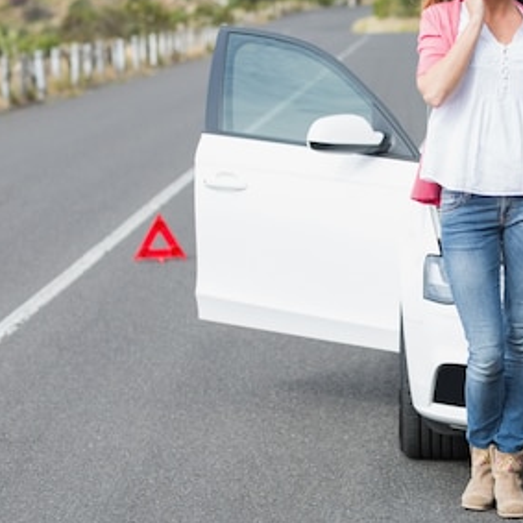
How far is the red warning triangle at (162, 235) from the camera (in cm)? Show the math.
Edges: (134, 255), (186, 255)
Real span ≈ 31.8 cm
Span in pixels = 186 - 134 = 52 px
Focal length ≈ 1880 px
Depth = focal length × real span / span in pixels = 1880 × 31.8 / 52 = 1149.7 cm
